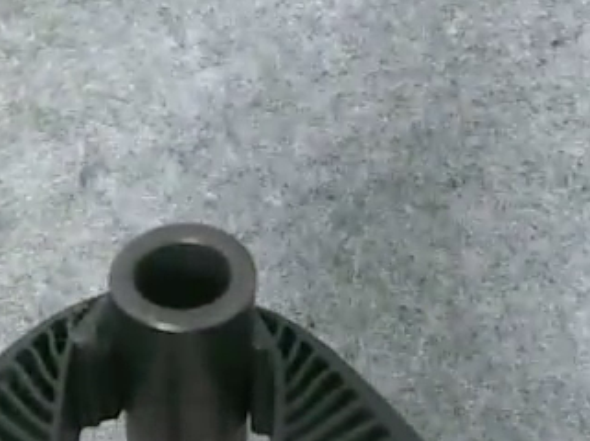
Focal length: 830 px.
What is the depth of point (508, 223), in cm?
22.9
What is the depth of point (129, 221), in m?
0.246
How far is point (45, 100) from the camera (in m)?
0.267
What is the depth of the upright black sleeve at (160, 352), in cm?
11.2
